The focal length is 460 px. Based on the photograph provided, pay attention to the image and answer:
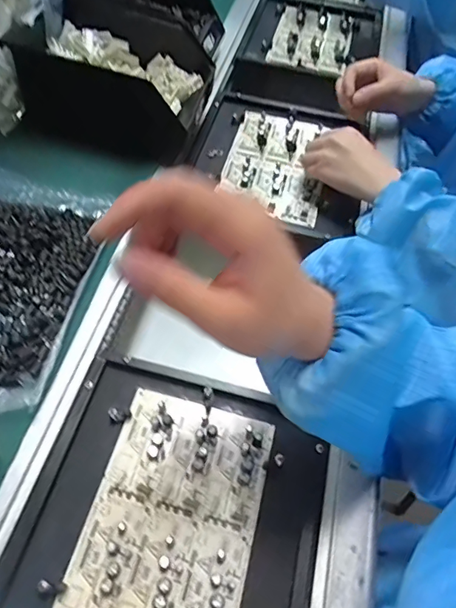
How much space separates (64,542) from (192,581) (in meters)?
0.107

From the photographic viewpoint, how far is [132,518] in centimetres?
37.7

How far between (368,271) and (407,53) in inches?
31.61

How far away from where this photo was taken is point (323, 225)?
1.886 feet

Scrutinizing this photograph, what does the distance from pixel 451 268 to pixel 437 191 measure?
0.296 ft

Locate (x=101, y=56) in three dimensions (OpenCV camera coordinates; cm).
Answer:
(-17.0, -33.0, 61.2)

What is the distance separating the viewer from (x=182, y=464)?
15.90 inches

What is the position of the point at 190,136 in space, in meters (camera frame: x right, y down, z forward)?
(-0.048, -0.213, 0.587)

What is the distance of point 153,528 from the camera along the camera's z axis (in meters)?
0.374

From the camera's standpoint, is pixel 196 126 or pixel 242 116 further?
pixel 242 116

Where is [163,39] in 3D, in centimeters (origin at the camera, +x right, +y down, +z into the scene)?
(-8.5, -34.9, 60.9)

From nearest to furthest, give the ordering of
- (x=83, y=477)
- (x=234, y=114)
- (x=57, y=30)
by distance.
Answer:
(x=83, y=477)
(x=57, y=30)
(x=234, y=114)

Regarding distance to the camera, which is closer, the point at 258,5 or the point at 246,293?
the point at 246,293

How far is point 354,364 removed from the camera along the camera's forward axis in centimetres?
24.4

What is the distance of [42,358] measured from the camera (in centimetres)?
43.2

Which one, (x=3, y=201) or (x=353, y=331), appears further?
(x=3, y=201)

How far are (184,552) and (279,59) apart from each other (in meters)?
0.732

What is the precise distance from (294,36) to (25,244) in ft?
1.982

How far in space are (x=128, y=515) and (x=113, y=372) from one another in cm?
13.0

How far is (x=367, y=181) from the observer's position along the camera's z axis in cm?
52.1

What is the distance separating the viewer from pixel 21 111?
595 millimetres

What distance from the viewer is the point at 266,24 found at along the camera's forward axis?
2.677 feet

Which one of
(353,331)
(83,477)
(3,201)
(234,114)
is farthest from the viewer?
(234,114)
